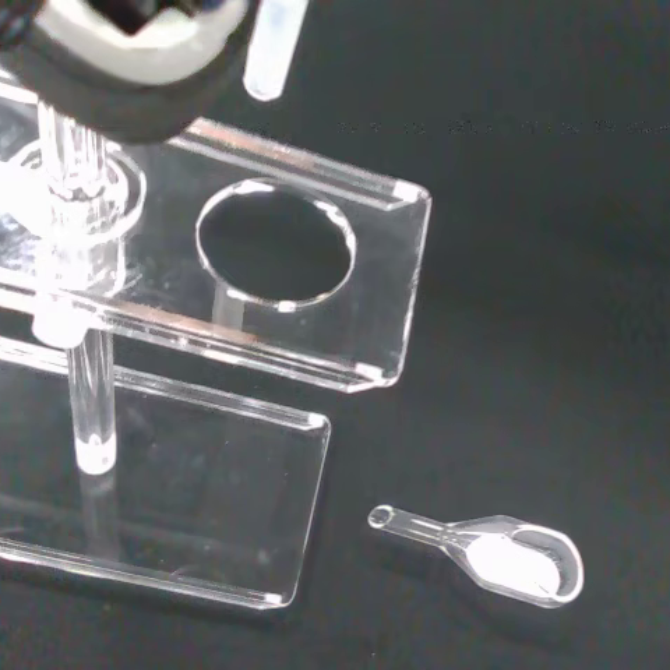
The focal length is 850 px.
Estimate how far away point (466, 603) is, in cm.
40.0
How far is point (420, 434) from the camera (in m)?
0.440
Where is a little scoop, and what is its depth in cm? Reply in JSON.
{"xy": [500, 553], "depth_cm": 41.0}
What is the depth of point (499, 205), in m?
0.548
